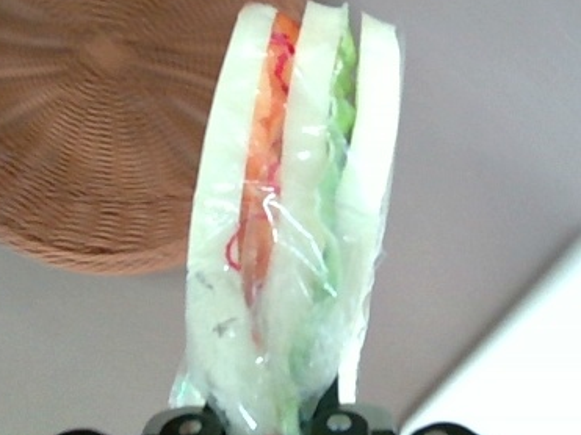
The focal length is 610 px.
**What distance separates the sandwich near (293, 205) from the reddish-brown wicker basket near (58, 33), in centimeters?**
roughly 36.2 cm

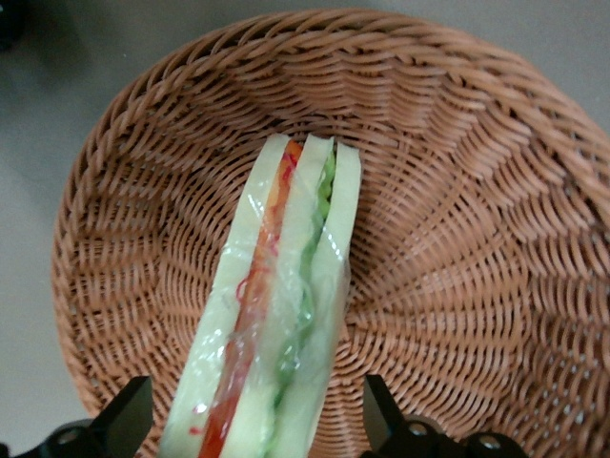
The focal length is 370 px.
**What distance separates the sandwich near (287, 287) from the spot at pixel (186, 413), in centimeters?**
roughly 6.2 cm

